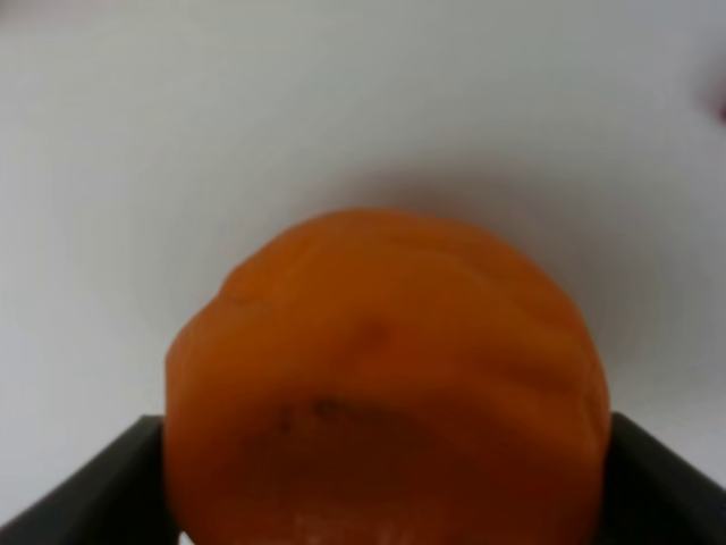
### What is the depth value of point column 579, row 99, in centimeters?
Approximately 12.3 centimeters

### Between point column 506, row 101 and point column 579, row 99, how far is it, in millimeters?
Approximately 13 millimeters

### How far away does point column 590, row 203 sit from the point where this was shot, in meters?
Approximately 0.129 meters

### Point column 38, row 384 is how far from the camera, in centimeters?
Approximately 15.8 centimeters

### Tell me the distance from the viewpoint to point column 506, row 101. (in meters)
Approximately 0.125 meters

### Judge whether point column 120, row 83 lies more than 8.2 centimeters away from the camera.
Yes

